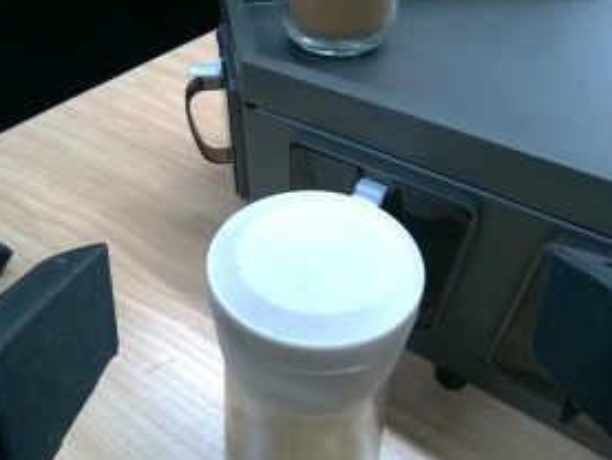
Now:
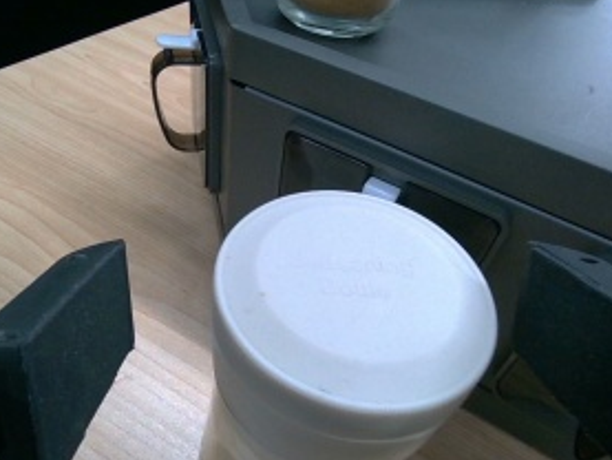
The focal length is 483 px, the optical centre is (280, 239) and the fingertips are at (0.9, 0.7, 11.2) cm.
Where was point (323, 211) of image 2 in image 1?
[295, 205]
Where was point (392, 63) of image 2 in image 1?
[387, 77]
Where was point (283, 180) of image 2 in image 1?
[292, 184]
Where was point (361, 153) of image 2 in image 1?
[353, 159]
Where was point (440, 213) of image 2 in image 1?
[423, 207]
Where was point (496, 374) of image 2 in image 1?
[490, 349]
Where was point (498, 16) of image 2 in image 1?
[500, 19]
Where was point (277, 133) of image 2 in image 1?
[284, 145]
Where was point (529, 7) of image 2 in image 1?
[535, 7]
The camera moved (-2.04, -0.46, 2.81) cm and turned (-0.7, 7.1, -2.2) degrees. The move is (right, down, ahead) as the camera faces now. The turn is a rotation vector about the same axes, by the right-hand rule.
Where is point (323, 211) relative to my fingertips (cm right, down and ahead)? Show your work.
Match in image 1: (295, 205)
Lens distortion: small
Without the rotation = (295, 205) rotated by (0.7, -7.1, 2.2) degrees = (236, 198)
Parallax in x = 236 - 323 = -87 px
Pixels from centre = 236 - 280 = -44 px
Depth = (focal length × move right - pixels from centre × move ahead) / parallax = (483 × (-2.04) - (-44) × 2.81) / (-87) = (-985.32 - (-123.64)) / (-87) = -861.68 / (-87) = 9.9 cm
Right of the camera = (x - centre x) × depth / focal length = (323 - 280) × 9.9 / 483 = 0.9 cm
Down from the camera = (y - centre y) × depth / focal length = (211 - 239) × 9.9 / 483 = -0.6 cm
From the fingertips = (right, down, depth) - fingertips = (0.9, -0.6, 9.9) - (0.9, 0.7, 11.2) = (0.0, -1.3, -1.3) cm
Between the fingers? maybe
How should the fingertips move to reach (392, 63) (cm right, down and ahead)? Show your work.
Match in image 1: (387, 77)
Lens distortion: small
Without the rotation = (387, 77) rotated by (0.7, -7.1, 2.2) degrees = (332, 77)
Parallax in x = 332 - 392 = -60 px
Pixels from centre = 332 - 280 = 52 px
Depth = (focal length × move right - pixels from centre × move ahead) / parallax = (483 × (-2.04) - 52 × 2.81) / (-60) = (-985.32 - 146.12) / (-60) = -1131.44 / (-60) = 18.9 cm
Right of the camera = (x - centre x) × depth / focal length = (392 - 280) × 18.9 / 483 = 4.4 cm
Down from the camera = (y - centre y) × depth / focal length = (63 - 239) × 18.9 / 483 = -6.9 cm
From the fingertips = (right, down, depth) - fingertips = (4.4, -6.9, 18.9) - (0.9, 0.7, 11.2) = (3.5, -7.6, 7.7) cm
Between the fingers? no
